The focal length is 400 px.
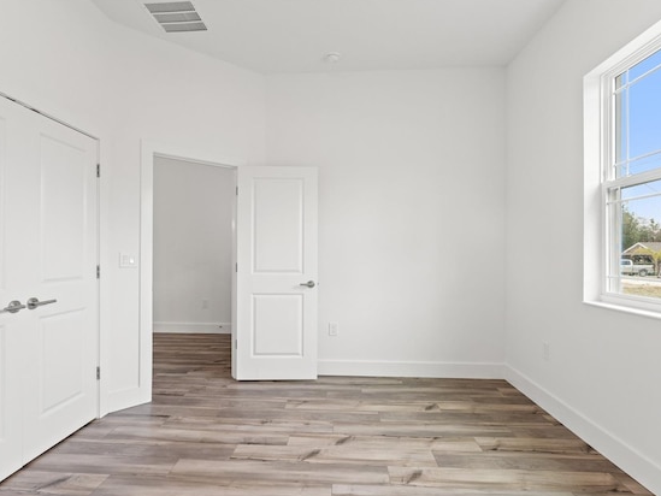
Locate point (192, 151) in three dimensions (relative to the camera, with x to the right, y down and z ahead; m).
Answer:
(-1.22, -0.85, 3.49)

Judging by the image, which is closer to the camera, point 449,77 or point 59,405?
point 59,405

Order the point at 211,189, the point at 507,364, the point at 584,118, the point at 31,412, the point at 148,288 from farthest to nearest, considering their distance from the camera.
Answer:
the point at 211,189 > the point at 507,364 > the point at 148,288 > the point at 584,118 > the point at 31,412

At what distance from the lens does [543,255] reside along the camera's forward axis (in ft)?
10.5

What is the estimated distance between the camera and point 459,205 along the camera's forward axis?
12.9 ft

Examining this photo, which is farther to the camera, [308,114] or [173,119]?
[308,114]

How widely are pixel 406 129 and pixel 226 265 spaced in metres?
3.42

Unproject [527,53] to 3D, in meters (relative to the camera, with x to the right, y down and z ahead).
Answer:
(1.67, -1.64, 3.45)

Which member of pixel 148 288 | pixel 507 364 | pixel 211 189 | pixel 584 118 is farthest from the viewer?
pixel 211 189

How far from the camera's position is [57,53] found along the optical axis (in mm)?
2477

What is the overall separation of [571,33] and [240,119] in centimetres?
275

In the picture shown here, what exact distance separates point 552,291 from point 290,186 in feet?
7.78

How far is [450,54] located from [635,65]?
1578 millimetres

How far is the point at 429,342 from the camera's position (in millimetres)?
3948

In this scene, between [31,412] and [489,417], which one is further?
[489,417]

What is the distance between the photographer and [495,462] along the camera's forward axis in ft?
7.50

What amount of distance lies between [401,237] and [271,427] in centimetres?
213

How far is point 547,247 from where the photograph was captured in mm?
3135

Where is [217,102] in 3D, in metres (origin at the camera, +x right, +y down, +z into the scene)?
(-1.05, -1.35, 3.70)

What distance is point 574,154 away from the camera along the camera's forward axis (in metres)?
2.76

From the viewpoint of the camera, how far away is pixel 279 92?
4.04 meters

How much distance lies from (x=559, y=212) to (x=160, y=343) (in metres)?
4.77

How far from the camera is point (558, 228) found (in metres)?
2.98
